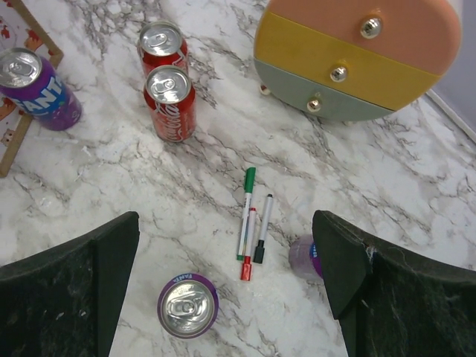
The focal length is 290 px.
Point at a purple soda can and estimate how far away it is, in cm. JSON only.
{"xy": [30, 82], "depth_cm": 33.5}
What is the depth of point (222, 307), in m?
0.406
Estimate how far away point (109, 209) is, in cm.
42.0
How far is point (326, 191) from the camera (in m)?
0.471
